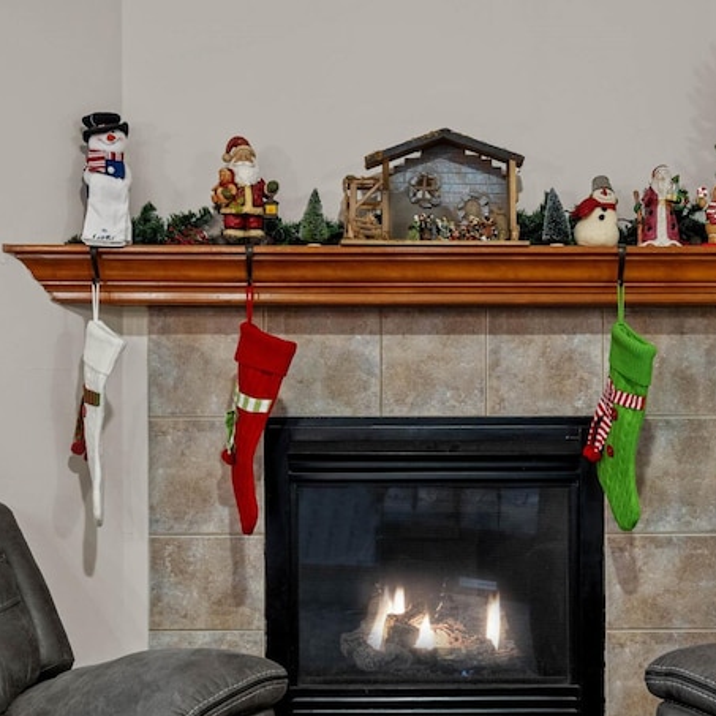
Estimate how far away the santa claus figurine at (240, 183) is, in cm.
267.6
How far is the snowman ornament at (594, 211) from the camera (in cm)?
268.8
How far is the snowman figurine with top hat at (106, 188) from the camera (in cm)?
264.8
